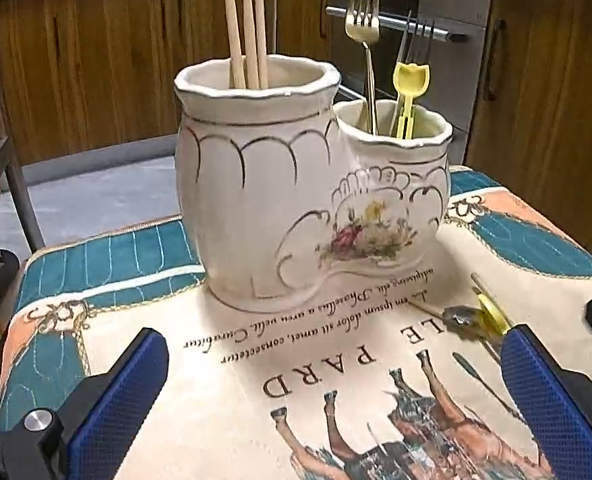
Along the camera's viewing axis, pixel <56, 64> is 1.210 metres out.
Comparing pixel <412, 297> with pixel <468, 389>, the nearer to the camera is pixel <468, 389>.
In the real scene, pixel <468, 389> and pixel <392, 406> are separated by 0.043 metres, point to point.
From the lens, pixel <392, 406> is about 0.191 metres away.
